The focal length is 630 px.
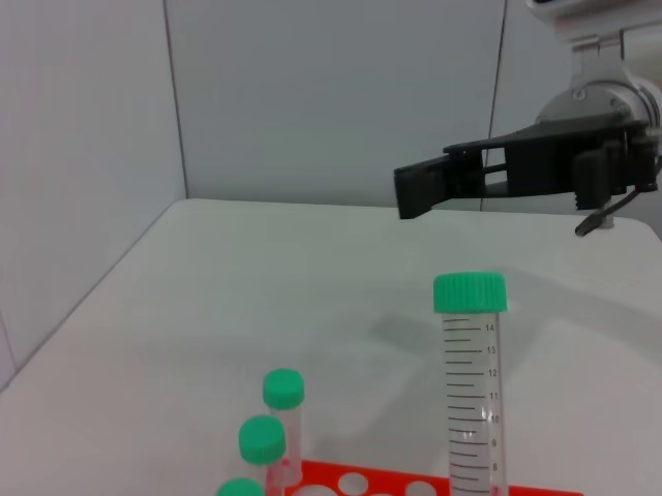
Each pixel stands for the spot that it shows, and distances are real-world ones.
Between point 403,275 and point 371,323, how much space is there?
0.10 meters

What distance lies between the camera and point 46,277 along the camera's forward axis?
1.761 ft

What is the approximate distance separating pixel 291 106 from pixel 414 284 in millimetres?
280

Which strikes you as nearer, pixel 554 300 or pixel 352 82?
pixel 554 300

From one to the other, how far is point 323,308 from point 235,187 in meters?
0.29

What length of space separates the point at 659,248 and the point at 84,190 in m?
0.61

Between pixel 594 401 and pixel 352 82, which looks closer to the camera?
pixel 594 401

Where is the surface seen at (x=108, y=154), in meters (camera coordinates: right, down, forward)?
(-0.213, -0.095, 0.625)

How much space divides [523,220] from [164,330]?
17.89 inches

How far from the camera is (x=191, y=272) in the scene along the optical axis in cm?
65.0

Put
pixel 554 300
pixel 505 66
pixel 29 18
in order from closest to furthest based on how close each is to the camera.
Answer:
1. pixel 29 18
2. pixel 554 300
3. pixel 505 66

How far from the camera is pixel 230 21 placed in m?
0.73

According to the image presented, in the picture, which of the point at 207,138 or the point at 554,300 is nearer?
the point at 554,300

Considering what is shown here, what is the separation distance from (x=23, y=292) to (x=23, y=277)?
1.3 cm

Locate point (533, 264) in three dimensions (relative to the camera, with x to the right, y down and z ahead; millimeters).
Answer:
(223, 14, 675)

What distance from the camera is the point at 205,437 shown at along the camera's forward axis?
444 millimetres

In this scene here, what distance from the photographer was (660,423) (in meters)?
0.46

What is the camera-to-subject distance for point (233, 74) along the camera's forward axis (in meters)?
0.76

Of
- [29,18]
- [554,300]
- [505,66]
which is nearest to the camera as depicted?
[29,18]

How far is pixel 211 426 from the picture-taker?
45.5cm

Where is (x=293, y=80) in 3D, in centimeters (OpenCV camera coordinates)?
(-3.7, -20.3, 75.0)

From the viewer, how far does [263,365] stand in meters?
0.52

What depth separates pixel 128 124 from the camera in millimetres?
663
